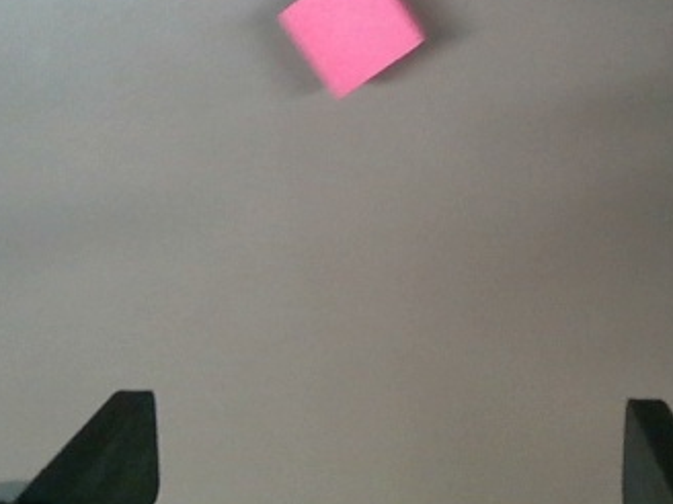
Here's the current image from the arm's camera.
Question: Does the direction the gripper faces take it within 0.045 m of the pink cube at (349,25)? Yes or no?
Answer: No

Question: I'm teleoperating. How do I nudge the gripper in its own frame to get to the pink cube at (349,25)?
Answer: 0.042 m to the left, 0.103 m up, 0.297 m forward

